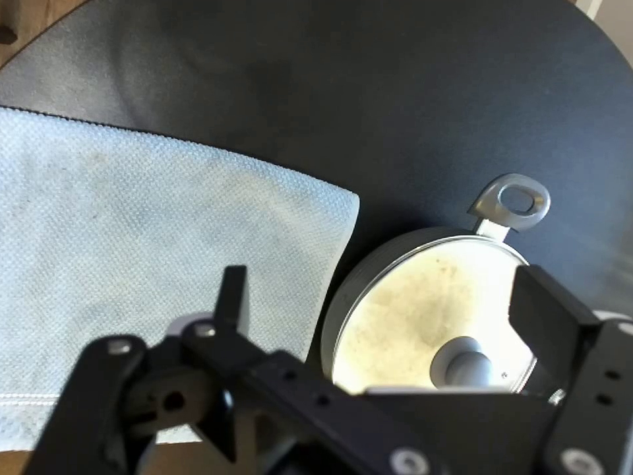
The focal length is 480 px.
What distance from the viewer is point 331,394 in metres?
0.087

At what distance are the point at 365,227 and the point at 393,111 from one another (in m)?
0.127

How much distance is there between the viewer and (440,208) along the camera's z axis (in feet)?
1.863

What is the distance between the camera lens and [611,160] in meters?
0.633

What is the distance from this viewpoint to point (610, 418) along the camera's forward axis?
83mm

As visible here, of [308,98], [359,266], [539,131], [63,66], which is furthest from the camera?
[539,131]

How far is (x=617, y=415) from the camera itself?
0.084 meters

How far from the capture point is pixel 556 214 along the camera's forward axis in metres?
0.631

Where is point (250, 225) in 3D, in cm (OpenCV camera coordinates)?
(-6.7, -1.2, 49.1)

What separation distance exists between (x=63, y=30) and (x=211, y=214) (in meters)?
0.201

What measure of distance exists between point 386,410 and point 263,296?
1.431 feet

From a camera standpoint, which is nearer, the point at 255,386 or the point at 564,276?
the point at 255,386

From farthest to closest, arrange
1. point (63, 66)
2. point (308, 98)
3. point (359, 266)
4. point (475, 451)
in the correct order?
point (359, 266) > point (308, 98) > point (63, 66) > point (475, 451)

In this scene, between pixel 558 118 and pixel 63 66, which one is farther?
pixel 558 118

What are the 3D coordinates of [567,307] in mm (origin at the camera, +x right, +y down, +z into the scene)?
(67, 19, 133)

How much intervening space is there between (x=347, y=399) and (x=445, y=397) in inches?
0.91

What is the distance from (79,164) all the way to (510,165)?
0.467 m

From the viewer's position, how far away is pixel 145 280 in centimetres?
47.2

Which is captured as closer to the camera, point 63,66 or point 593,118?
point 63,66

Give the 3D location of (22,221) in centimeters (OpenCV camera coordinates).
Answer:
(-26.3, -1.4, 41.9)

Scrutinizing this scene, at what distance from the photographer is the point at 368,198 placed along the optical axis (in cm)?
53.2

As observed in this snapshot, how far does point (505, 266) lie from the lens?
56.6cm

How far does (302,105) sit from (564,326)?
0.384 meters
